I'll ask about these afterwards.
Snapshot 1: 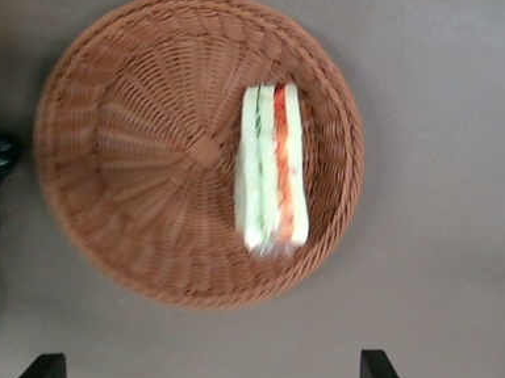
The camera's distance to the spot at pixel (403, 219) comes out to 51.2 cm.
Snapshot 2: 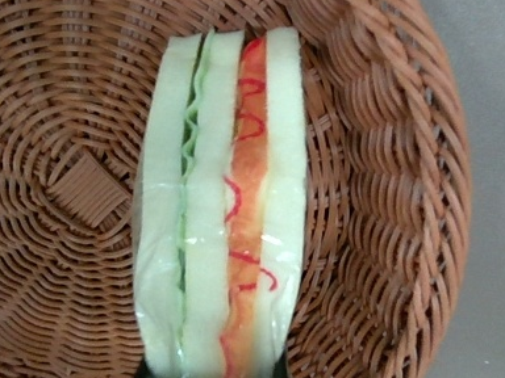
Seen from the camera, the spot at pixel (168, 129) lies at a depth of 14.8 cm.
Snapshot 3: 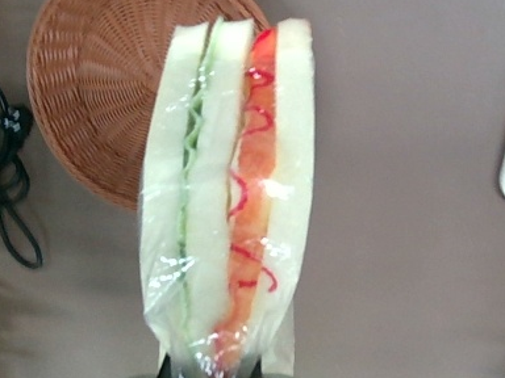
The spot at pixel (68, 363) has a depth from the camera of 77.9 cm.
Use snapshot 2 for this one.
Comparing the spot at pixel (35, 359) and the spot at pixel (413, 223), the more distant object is the spot at pixel (35, 359).
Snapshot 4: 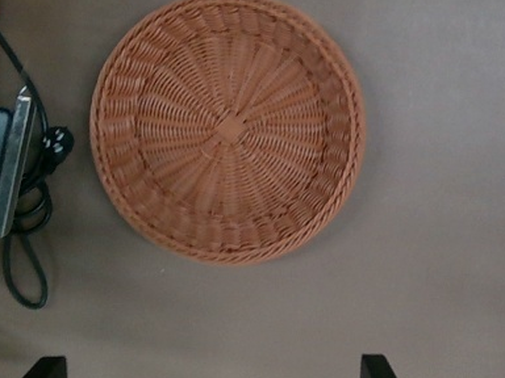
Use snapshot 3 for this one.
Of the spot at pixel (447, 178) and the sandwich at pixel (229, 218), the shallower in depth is the sandwich at pixel (229, 218).
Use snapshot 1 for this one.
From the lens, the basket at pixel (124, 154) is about 50.3 cm away.
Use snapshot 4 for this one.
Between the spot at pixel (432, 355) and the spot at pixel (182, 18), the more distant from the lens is the spot at pixel (432, 355).
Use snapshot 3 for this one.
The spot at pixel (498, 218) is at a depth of 57.5 cm.
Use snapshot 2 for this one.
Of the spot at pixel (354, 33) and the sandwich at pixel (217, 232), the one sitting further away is the spot at pixel (354, 33).
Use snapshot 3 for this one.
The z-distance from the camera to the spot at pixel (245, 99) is 15.4 cm.
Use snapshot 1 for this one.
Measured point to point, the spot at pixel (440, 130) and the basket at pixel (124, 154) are 30.8 cm apart.
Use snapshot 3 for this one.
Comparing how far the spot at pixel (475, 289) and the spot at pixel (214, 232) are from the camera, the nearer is the spot at pixel (214, 232).
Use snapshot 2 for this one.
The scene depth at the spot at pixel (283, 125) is 14.7 cm.
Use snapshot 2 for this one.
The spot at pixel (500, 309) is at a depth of 23.1 cm.
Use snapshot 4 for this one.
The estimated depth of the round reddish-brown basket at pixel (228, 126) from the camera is 57.7 cm.
